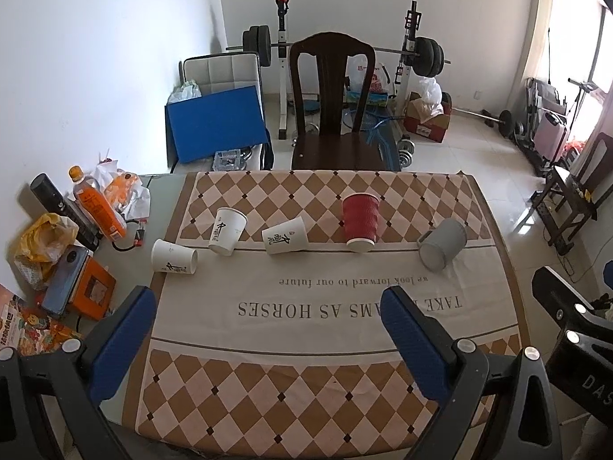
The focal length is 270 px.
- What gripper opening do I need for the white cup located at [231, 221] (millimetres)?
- around 60 mm
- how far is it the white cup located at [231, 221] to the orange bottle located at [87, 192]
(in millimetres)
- around 331 mm
